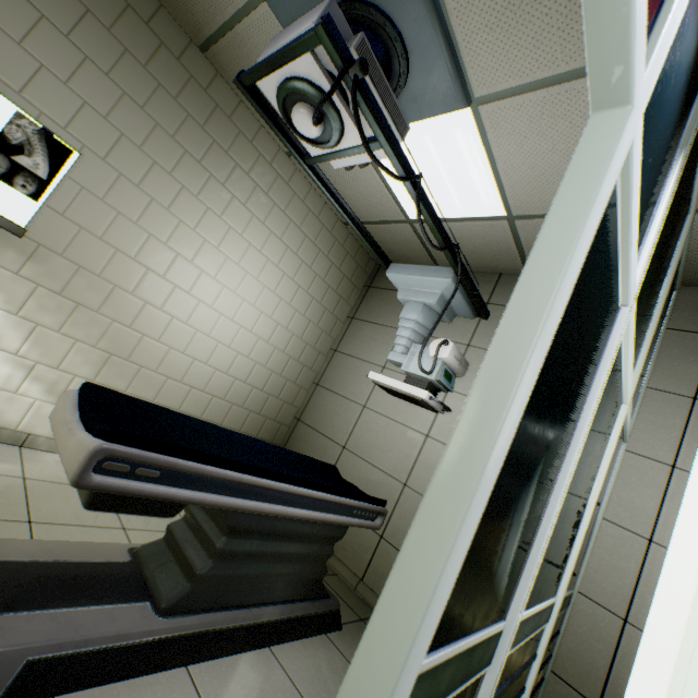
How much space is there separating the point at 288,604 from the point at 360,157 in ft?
9.24

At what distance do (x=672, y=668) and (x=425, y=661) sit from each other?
241cm

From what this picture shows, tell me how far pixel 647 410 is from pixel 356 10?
10.2 feet

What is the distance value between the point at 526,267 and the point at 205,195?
10.4ft

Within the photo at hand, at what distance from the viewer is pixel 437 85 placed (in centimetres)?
207

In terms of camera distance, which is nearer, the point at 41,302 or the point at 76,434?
the point at 76,434

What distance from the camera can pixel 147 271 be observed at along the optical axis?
9.47ft

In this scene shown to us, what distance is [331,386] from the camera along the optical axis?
4.24 meters

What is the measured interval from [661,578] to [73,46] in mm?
4951

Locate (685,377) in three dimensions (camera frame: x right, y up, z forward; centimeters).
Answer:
(232, -20, 240)

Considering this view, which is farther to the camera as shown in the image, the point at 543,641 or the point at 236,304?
the point at 236,304

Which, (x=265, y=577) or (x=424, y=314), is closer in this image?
(x=265, y=577)

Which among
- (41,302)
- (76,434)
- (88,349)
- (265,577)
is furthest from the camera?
(88,349)

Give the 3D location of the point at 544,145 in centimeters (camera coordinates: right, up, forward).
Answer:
(121, 126, 216)

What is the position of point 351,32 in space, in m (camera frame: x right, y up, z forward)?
(0.01, 1.62, 1.79)

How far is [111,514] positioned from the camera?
231 cm

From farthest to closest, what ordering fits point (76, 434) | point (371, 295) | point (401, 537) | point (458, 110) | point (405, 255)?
point (371, 295)
point (405, 255)
point (401, 537)
point (458, 110)
point (76, 434)

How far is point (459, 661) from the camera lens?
714 millimetres

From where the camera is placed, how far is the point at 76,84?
2.35 metres

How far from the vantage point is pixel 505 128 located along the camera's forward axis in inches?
85.8

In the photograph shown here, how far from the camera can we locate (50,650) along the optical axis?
1.18 metres

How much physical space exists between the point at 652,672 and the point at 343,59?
3.52 meters

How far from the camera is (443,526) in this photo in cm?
51
